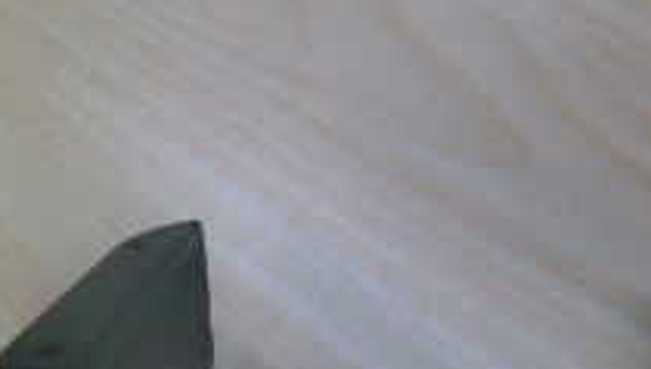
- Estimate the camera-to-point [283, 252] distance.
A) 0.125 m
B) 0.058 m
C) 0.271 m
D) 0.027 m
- A
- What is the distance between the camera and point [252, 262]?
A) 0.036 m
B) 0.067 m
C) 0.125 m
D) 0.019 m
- C
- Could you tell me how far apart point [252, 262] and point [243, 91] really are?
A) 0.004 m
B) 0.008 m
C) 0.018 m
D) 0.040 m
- D
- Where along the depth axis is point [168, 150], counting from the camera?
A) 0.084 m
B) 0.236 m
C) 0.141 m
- C
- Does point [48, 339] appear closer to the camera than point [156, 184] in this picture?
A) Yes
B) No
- A
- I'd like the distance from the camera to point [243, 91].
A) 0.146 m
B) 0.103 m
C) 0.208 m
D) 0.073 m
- A
